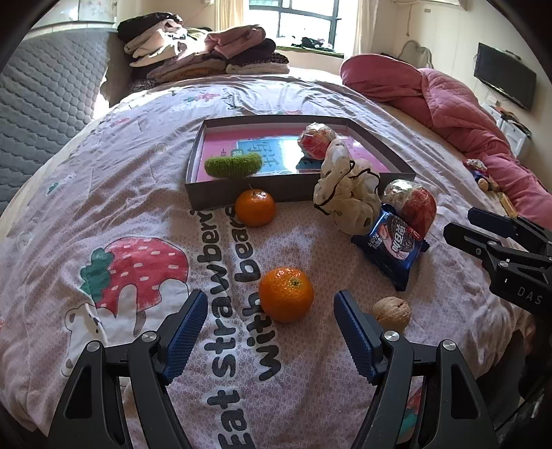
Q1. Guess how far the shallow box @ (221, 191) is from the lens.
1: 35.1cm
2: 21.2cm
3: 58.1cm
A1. 2: 21.2cm

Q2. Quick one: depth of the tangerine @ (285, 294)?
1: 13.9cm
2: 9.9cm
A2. 1: 13.9cm

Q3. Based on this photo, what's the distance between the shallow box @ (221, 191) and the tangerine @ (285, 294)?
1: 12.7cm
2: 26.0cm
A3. 1: 12.7cm

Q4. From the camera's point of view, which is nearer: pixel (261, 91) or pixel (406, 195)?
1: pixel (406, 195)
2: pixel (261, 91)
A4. 1: pixel (406, 195)

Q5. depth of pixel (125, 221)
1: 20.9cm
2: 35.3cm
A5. 1: 20.9cm

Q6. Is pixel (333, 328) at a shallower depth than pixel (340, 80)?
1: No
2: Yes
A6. 2: Yes

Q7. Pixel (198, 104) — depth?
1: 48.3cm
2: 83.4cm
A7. 1: 48.3cm

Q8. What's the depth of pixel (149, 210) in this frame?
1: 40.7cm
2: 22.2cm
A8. 2: 22.2cm

